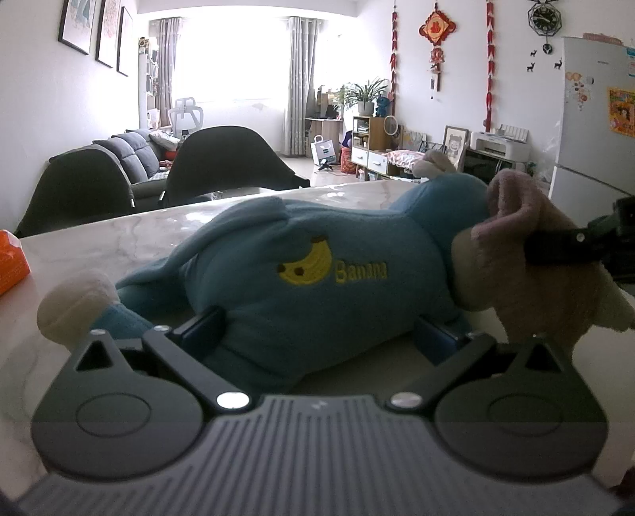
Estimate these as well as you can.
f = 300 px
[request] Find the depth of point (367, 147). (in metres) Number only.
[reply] 3.22
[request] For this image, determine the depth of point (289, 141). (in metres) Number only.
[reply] 4.65
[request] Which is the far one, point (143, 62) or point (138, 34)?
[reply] point (143, 62)
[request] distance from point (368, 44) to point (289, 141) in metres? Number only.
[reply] 2.06
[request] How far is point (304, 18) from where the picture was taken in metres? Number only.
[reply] 3.93
